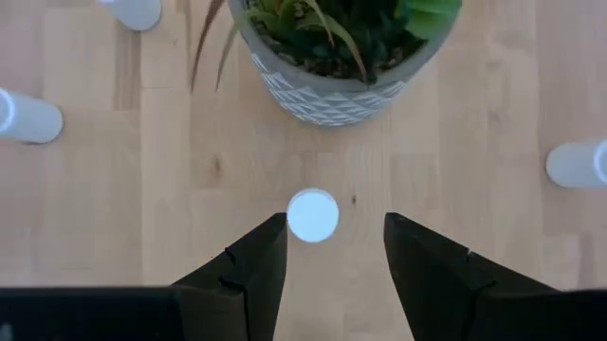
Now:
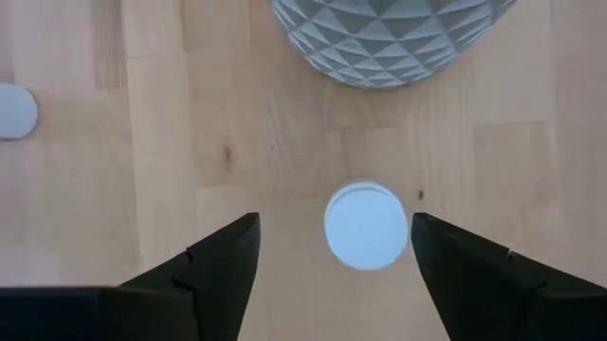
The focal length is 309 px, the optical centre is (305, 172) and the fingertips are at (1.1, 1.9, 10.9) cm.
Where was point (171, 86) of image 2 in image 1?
[176, 113]
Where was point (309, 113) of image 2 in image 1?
[279, 140]
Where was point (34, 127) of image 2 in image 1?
[58, 135]
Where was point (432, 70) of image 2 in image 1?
[361, 118]
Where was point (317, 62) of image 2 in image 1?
[287, 108]
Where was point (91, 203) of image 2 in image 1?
[103, 198]
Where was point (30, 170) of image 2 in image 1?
[50, 170]
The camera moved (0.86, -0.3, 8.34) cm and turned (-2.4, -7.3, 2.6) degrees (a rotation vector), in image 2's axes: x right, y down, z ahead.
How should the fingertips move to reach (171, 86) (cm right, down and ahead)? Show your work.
In image 1: (176, 113)
Lens distortion: small
With the camera's turn undone = (176, 113) rotated by (2.4, 7.3, -2.6) degrees = (217, 107)
Disparity in x = 217 - 171 = 46 px
Pixels from centre = 217 - 305 = -88 px
Depth = (focal length × move right - pixels from centre × move ahead) / disparity = (309 × 0.86 - (-88) × 8.34) / 46 = (265.74 - (-733.92)) / 46 = 999.66 / 46 = 21.7 cm
Right of the camera = (x - centre x) × depth / focal length = (171 - 305) × 21.7 / 309 = -9.4 cm
Down from the camera = (y - centre y) × depth / focal length = (86 - 172) × 21.7 / 309 = -6.0 cm
From the fingertips = (right, down, depth) - fingertips = (-9.4, -6.0, 21.7) - (1.1, 1.9, 10.9) = (-10.5, -7.9, 10.8) cm
Between the fingers? no
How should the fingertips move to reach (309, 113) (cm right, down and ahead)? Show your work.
In image 1: (279, 140)
Lens distortion: small, but the shift is too small to rely on once the turn is undone
Estimated depth ≈ 20.6 cm
Right of the camera = (x - centre x) × depth / focal length = (309 - 305) × 20.6 / 309 = 0.3 cm
Down from the camera = (y - centre y) × depth / focal length = (113 - 172) × 20.6 / 309 = -3.9 cm
From the fingertips = (right, down, depth) - fingertips = (0.3, -3.9, 20.6) - (1.1, 1.9, 10.9) = (-0.8, -5.8, 9.7) cm
Between the fingers? no
